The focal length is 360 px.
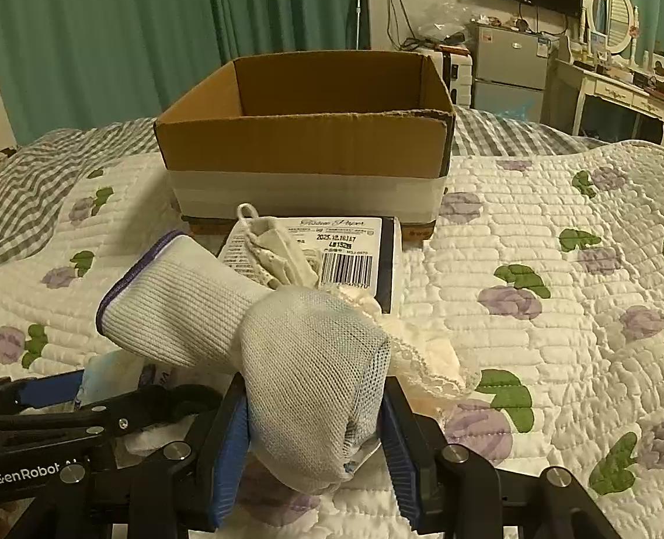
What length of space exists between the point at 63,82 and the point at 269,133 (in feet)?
3.74

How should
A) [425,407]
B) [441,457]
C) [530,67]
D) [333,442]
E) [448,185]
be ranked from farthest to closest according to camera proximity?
[530,67], [448,185], [425,407], [333,442], [441,457]

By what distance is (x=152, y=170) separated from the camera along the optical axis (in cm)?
37.4

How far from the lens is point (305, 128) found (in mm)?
217

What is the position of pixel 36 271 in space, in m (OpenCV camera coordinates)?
(-0.315, -0.003, 0.290)

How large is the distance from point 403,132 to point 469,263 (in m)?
0.12

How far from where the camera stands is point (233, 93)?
1.170 feet

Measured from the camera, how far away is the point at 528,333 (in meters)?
0.21

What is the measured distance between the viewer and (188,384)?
153 millimetres

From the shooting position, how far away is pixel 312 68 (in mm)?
348

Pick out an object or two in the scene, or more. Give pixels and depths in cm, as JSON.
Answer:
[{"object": "cardboard box", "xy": [311, 132], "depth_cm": 21.9}, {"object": "white sock", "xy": [259, 331], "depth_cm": 11.0}, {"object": "bed", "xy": [580, 366], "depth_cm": 19.0}]

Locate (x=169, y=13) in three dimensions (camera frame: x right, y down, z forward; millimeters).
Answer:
(-748, -1238, 1266)

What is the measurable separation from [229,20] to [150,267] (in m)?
2.21

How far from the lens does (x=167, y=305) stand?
0.13 metres

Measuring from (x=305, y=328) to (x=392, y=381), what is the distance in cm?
3.2

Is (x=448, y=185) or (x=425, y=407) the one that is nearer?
(x=425, y=407)

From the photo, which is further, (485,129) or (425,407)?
(485,129)

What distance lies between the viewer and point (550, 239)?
10.97 inches
